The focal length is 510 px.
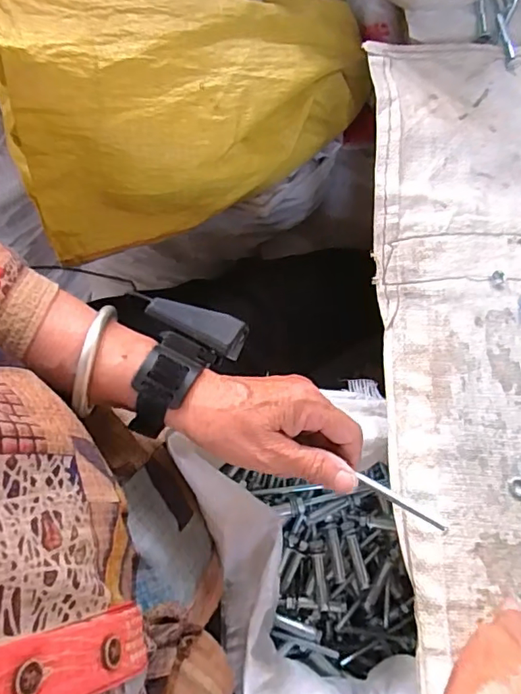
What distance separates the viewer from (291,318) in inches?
23.07

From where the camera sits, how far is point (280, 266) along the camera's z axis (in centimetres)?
59.5

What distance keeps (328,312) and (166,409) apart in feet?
1.220

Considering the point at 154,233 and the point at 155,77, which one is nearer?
the point at 155,77

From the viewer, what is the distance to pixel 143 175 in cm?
46.7

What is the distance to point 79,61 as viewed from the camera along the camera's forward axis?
39.7cm

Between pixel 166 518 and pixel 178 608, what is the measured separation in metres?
0.060

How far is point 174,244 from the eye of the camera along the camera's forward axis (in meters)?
0.666

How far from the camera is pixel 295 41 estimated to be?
1.639 feet

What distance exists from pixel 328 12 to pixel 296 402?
1.483 ft

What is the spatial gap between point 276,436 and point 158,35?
0.364m

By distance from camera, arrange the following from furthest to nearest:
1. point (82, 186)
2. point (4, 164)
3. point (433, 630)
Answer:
point (4, 164) > point (82, 186) > point (433, 630)

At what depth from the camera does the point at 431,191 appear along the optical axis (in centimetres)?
40.9

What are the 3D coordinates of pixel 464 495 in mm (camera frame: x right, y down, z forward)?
(150, 107, 378)

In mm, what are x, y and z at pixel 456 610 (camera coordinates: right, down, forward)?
(134, 177, 360)

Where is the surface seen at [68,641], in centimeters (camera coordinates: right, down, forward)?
(-8.0, 12.2, 23.3)

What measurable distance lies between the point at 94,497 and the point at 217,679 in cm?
18.4

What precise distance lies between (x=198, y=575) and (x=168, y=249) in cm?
41.9

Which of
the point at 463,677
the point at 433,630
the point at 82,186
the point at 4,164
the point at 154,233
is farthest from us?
the point at 4,164

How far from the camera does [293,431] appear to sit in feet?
1.111

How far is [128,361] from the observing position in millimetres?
335

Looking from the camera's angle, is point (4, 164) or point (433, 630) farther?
point (4, 164)

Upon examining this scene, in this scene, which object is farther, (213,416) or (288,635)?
(288,635)
